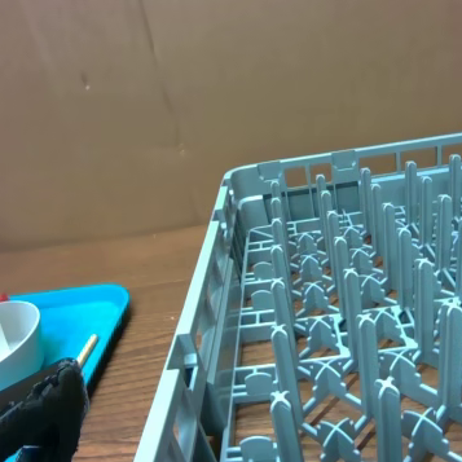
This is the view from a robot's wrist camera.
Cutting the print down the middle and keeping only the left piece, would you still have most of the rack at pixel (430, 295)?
No

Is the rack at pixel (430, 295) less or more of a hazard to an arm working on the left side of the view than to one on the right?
Less

